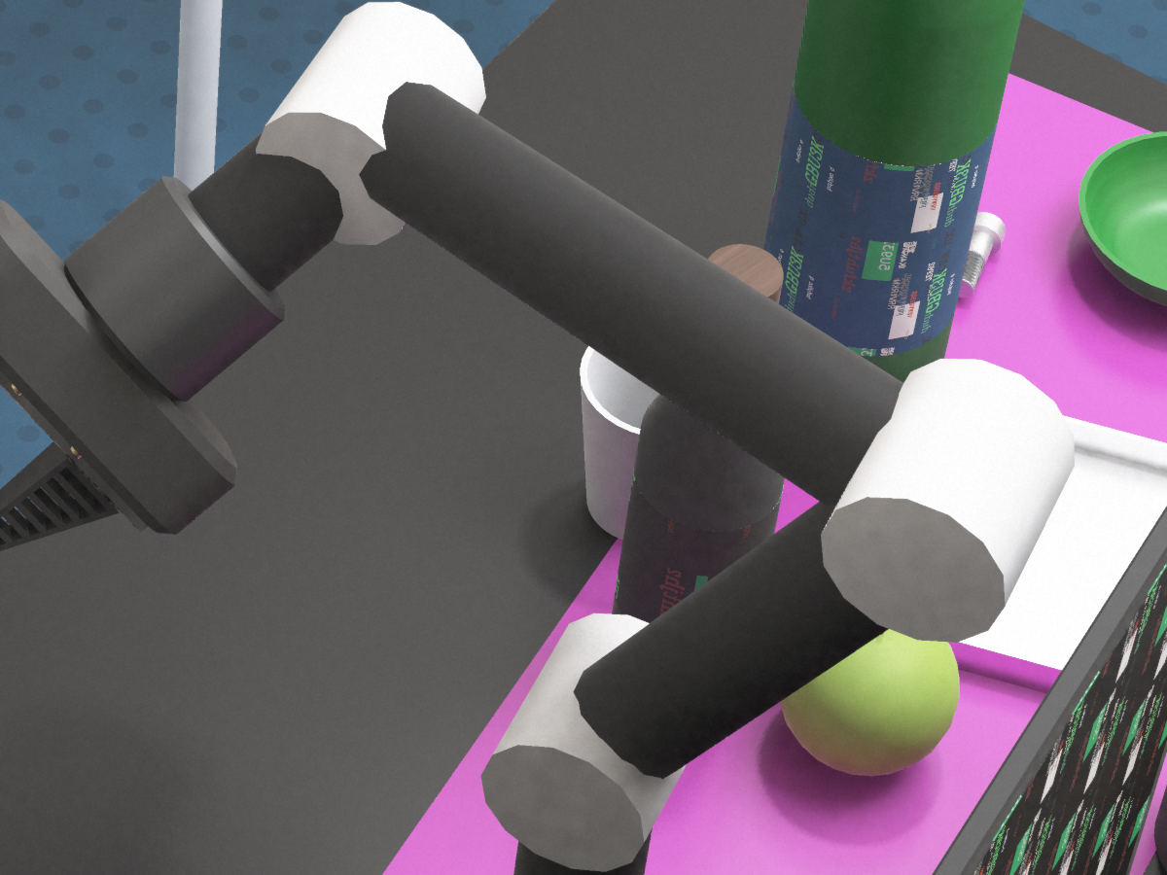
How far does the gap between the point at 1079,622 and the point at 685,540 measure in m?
0.218

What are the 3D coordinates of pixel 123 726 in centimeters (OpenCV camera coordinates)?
(-18.7, 11.8, 183.7)

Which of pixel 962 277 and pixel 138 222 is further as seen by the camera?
pixel 962 277

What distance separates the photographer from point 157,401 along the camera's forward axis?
168.3cm

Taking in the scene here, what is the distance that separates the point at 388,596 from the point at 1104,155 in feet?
1.366

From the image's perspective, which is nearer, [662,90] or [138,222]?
[138,222]

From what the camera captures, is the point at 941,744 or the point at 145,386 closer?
the point at 145,386

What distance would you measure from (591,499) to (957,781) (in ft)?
0.662

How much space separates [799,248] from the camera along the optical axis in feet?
6.351

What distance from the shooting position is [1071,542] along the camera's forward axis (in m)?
1.950

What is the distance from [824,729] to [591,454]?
168 mm

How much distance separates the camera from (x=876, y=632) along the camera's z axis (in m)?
1.496

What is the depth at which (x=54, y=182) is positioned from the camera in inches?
131.82

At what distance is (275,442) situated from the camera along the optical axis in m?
1.950

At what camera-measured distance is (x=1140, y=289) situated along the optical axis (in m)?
2.030

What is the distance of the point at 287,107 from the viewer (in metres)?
1.662

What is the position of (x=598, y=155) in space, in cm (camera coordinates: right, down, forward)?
(0.7, -13.1, 209.0)
